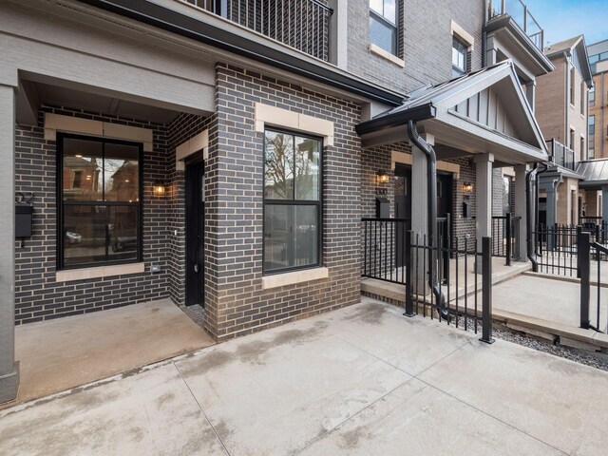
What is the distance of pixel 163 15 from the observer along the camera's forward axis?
2994mm

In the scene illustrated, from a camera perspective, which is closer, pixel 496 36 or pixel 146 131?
pixel 146 131

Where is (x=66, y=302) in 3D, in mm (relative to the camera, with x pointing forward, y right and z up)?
(4566, -3553, -1118)

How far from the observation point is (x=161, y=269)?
5.46 meters

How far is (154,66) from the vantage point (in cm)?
334

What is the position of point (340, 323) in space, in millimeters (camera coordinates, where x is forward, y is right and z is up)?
(4312, 518, -1352)

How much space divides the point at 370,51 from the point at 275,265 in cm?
458

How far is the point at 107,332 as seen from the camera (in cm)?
405

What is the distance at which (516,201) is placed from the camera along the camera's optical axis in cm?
796

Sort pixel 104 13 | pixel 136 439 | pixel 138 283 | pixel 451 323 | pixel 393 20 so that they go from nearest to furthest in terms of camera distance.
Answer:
pixel 136 439
pixel 104 13
pixel 451 323
pixel 138 283
pixel 393 20

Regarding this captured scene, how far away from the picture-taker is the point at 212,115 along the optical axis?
385 centimetres

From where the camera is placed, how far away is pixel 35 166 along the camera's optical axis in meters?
4.30

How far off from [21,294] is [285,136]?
14.1ft

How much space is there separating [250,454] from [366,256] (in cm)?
454

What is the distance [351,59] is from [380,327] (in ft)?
15.3

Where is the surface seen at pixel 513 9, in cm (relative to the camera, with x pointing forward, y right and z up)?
(961, 661, 691)

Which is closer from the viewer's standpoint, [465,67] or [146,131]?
[146,131]

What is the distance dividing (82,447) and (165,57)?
365 centimetres

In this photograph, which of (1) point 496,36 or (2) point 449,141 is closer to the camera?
(2) point 449,141

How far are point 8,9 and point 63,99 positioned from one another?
1841mm

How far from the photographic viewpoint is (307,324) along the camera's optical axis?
429 cm

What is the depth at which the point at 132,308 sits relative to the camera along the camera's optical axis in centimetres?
501

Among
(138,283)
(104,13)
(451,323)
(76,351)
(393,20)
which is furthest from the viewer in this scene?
(393,20)
